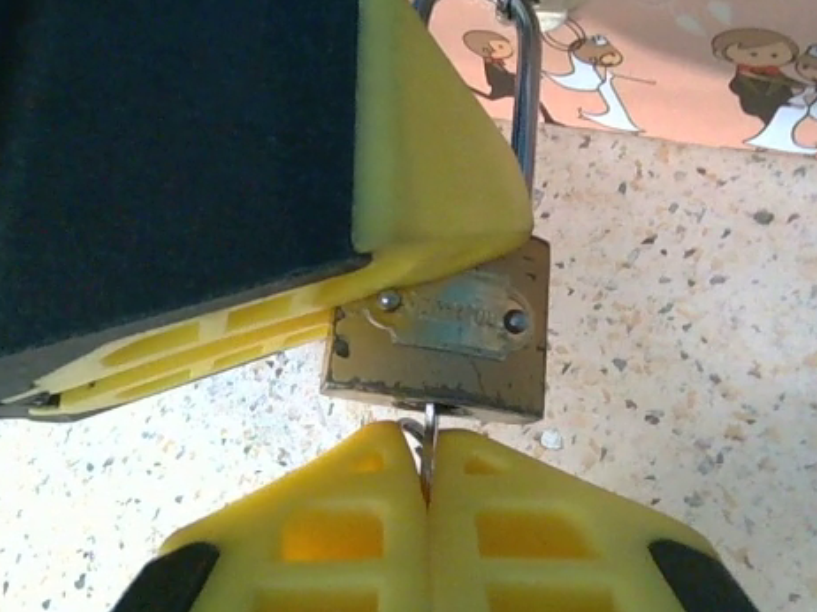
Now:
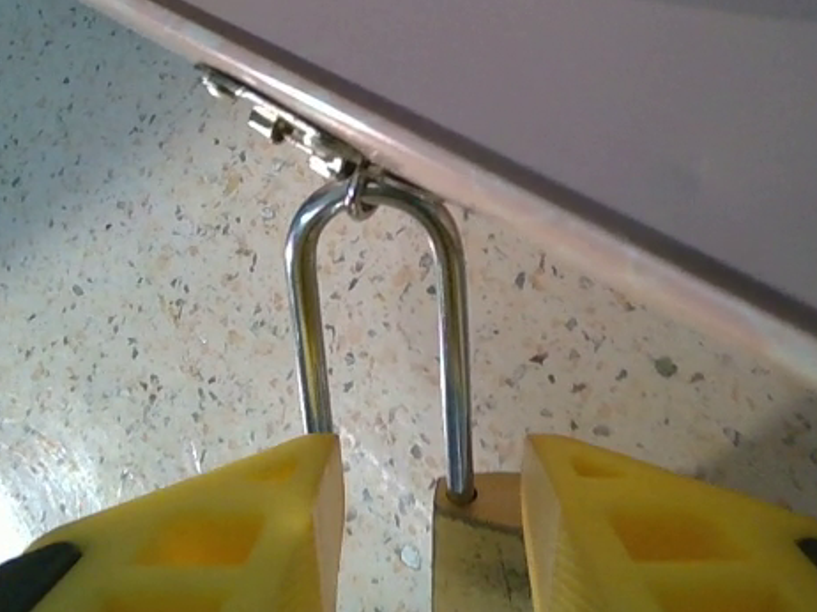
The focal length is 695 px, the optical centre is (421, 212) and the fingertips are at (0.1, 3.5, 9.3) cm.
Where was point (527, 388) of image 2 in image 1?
[644, 265]
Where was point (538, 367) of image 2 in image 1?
[650, 246]
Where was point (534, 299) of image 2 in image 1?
[636, 198]
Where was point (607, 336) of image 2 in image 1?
[707, 208]
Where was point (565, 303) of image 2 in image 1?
[663, 194]
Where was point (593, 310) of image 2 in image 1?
[690, 192]
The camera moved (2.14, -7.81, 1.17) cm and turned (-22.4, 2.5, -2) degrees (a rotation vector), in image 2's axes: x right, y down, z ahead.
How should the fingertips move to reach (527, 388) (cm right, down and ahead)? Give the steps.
Match in image 1: (644, 265)
Lens distortion: small
With the camera's turn undone = (644, 265) rotated by (22.4, -2.5, 2) degrees = (623, -5)
Disparity in y = -5 − 388 = -393 px
Pixels from centre = -5 − 212 = -217 px
Depth = (focal length × move down − pixels from centre × move ahead) ÷ disparity = (695 × (-7.81) − (-217) × 1.17) ÷ (-393) = (-5427.95 − (-253.89)) ÷ (-393) = -5174.06 ÷ (-393) = 13.2 cm
Right of the camera = (x − centre x) × depth ÷ focal length = (527 − 421) × 13.2 ÷ 695 = 2.0 cm
Down from the camera = (y − centre y) × depth ÷ focal length = (388 − 212) × 13.2 ÷ 695 = 3.3 cm
Offset = (right, down, depth) − fingertips = (2.0, 3.3, 13.2) − (0.1, 3.5, 9.3) = (1.9, -0.2, 3.9) cm
If I closed now, would that point be between the fingertips? no
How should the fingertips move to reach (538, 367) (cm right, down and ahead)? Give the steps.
Match in image 1: (650, 246)
Lens distortion: small
With the camera's turn undone = (650, 246) rotated by (22.4, -2.5, 2) degrees = (632, -26)
Disparity in y = -26 − 367 = -393 px
Pixels from centre = -26 − 212 = -238 px
Depth = (focal length × move down − pixels from centre × move ahead) ÷ disparity = (695 × (-7.81) − (-238) × 1.17) ÷ (-393) = (-5427.95 − (-278.46)) ÷ (-393) = -5149.49 ÷ (-393) = 13.1 cm
Right of the camera = (x − centre x) × depth ÷ focal length = (538 − 421) × 13.1 ÷ 695 = 2.2 cm
Down from the camera = (y − centre y) × depth ÷ focal length = (367 − 212) × 13.1 ÷ 695 = 2.9 cm
Offset = (right, down, depth) − fingertips = (2.2, 2.9, 13.1) − (0.1, 3.5, 9.3) = (2.1, -0.6, 3.8) cm
If I closed now, would that point be between the fingertips? no
